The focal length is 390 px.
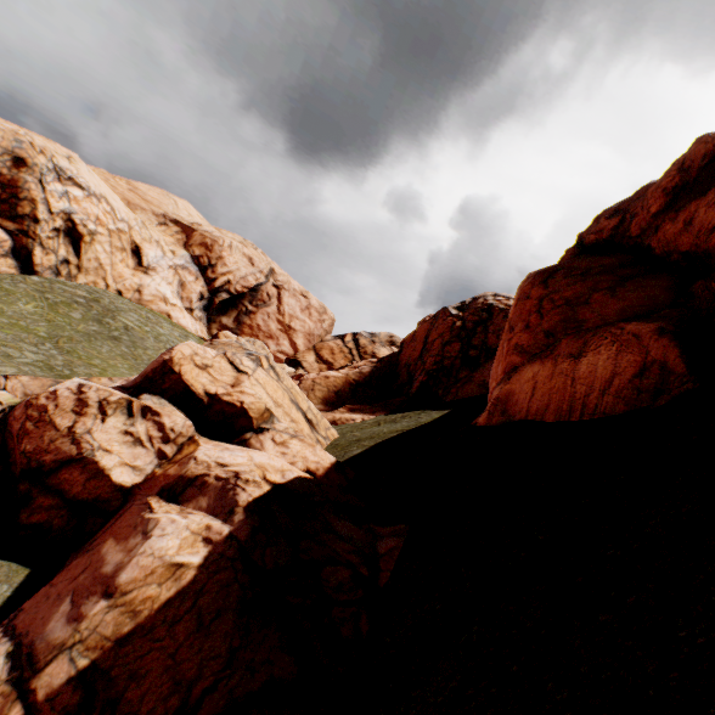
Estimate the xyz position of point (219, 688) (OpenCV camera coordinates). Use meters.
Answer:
(-2.27, 5.43, 6.24)

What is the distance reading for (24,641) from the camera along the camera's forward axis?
6645mm

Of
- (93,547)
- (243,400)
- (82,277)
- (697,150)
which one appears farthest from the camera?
(82,277)

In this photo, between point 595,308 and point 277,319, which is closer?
point 595,308

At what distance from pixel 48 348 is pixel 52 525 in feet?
52.1

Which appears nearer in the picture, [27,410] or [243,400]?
[27,410]

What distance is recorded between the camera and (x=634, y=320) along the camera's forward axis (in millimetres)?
11057

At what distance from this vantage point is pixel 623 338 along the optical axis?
35.5ft

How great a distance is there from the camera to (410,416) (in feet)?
79.3

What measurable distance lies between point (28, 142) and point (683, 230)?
151 feet

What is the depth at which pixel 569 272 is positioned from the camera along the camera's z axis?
13518 millimetres

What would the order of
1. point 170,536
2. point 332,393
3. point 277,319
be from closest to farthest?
point 170,536, point 332,393, point 277,319

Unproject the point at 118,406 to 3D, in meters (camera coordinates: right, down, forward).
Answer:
(-8.31, 1.72, 13.31)

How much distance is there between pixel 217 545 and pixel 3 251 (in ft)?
121

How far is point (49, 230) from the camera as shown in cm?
3378

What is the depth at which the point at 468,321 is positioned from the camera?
3357cm

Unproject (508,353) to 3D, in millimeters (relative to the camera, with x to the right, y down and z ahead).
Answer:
(5838, -145, 15205)

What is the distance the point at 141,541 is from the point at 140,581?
1162 millimetres

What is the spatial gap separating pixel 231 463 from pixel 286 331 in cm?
5274

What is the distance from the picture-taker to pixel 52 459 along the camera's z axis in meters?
11.6

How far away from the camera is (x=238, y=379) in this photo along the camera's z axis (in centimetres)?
1766

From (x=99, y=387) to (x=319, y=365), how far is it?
1927 inches

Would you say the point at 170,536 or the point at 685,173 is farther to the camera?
the point at 685,173
